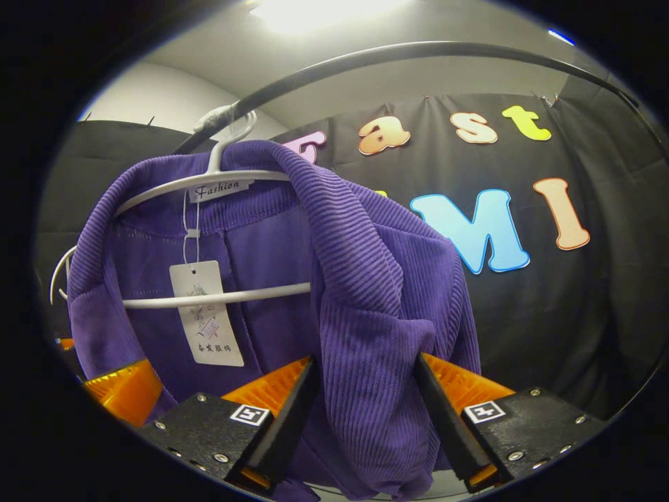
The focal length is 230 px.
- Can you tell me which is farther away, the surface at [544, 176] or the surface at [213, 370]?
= surface at [544, 176]
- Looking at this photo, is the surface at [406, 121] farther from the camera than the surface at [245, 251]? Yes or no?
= yes
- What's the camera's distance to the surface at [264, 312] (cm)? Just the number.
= 14.7
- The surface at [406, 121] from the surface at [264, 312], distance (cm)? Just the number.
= 102.5
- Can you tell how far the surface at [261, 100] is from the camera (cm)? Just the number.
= 13.8
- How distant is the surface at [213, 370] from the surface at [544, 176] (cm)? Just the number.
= 100.4
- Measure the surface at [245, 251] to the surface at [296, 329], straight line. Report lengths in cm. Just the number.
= 7.1
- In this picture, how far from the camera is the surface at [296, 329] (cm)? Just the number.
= 14.5
